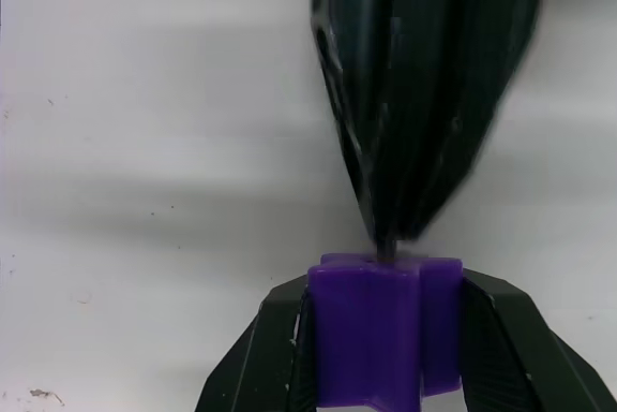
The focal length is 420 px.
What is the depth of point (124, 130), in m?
0.097
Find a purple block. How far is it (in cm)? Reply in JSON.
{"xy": [385, 334], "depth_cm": 7.8}
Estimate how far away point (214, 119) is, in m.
0.098
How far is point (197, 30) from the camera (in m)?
0.096
